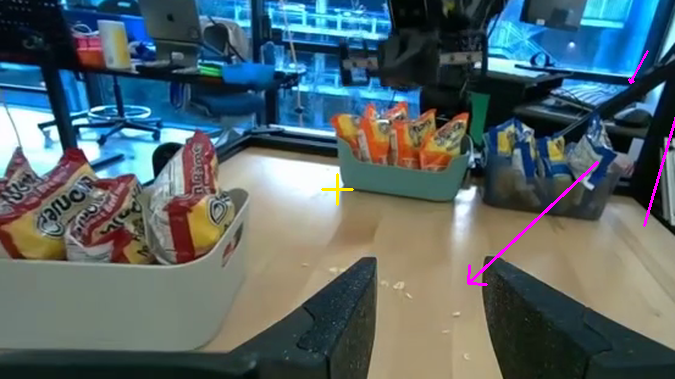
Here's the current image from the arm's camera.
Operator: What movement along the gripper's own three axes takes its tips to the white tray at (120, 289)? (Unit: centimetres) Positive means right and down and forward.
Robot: (-18.8, 8.5, 12.4)
